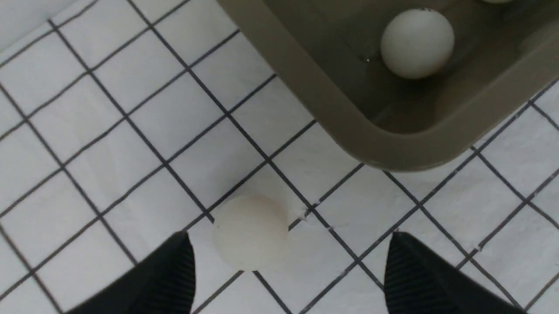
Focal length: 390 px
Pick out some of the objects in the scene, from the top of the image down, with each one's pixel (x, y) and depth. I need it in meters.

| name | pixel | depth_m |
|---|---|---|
| white ball | [417, 43] | 0.219 |
| brown plastic tray | [325, 52] | 0.251 |
| white ball | [250, 233] | 0.200 |

